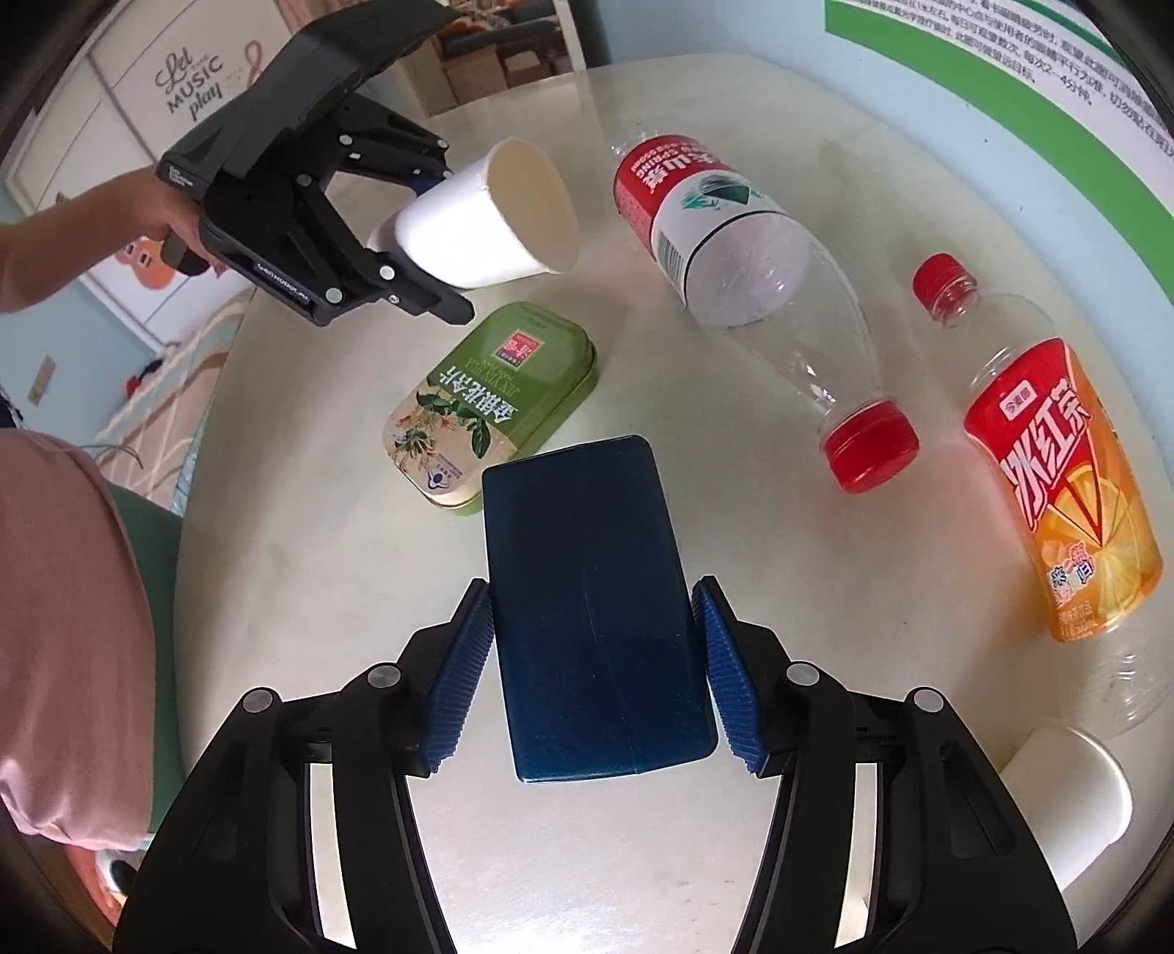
1. The dark blue box less wide than 4in?
yes
2. Can you see whether the table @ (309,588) or the dark blue box is farther from the camera?
The table is further away.
3. please estimate depth for the green tin
It's about 6.7in away.
